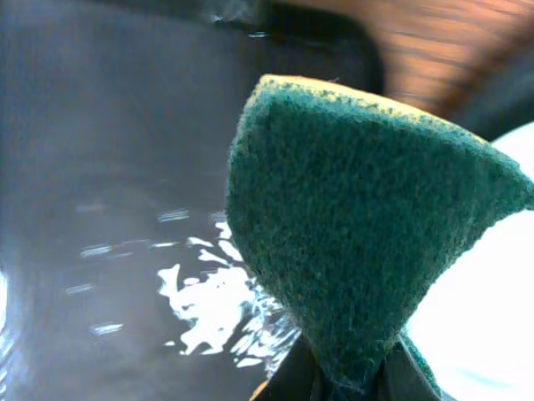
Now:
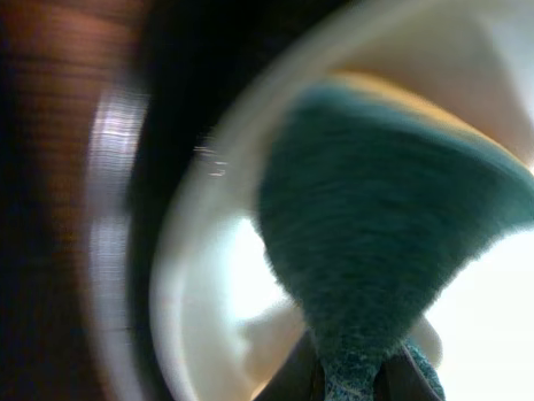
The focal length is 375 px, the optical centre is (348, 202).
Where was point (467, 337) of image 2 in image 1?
[504, 293]
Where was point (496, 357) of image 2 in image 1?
[518, 305]
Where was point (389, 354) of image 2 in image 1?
on the gripper
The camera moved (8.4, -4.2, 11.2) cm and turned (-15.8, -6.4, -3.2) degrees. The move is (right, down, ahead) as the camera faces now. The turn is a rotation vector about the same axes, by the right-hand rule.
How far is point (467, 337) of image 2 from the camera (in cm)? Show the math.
In image 1: (504, 293)
Lens distortion: small
With the camera's turn undone = (504, 293) rotated by (15.8, 6.4, 3.2) degrees = (547, 200)
Disparity in y = 200 - 337 = -137 px
Pixels from centre = 200 - 202 = -2 px
Depth = (focal length * move down - pixels from centre * move ahead) / disparity = (375 * (-4.2) - (-2) * 11.2) / (-137) = (-1575 - (-22.4)) / (-137) = -1552.6 / (-137) = 11.3 cm
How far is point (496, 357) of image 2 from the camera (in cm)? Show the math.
In image 1: (518, 305)
Lens distortion: small
With the camera's turn undone = (518, 305) rotated by (15.8, 6.4, 3.2) degrees = (560, 212)
Disparity in y = 212 - 357 = -145 px
Pixels from centre = 212 - 202 = 10 px
Depth = (focal length * move down - pixels from centre * move ahead) / disparity = (375 * (-4.2) - 10 * 11.2) / (-145) = (-1575 - 112) / (-145) = -1687 / (-145) = 11.6 cm
